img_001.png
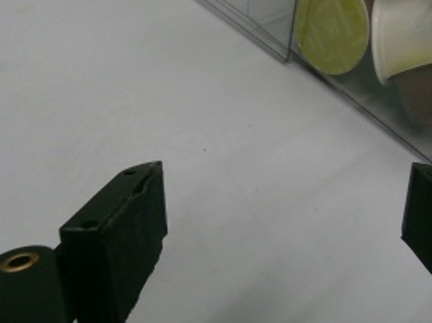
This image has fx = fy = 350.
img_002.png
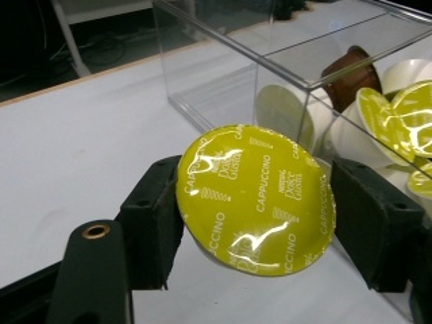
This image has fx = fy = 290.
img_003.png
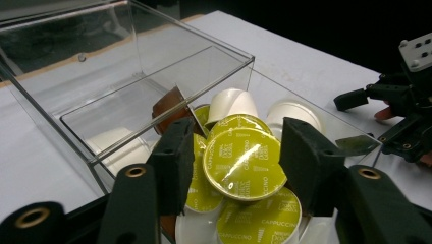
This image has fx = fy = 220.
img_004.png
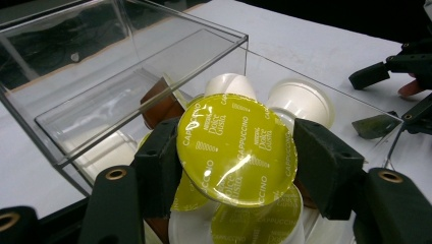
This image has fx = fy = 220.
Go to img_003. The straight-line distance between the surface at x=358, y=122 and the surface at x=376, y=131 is 3 cm.
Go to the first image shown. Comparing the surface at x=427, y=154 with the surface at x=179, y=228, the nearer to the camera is the surface at x=179, y=228.
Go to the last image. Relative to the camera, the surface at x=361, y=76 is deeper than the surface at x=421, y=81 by 5 cm.
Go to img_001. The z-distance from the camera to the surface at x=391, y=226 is 21 cm.
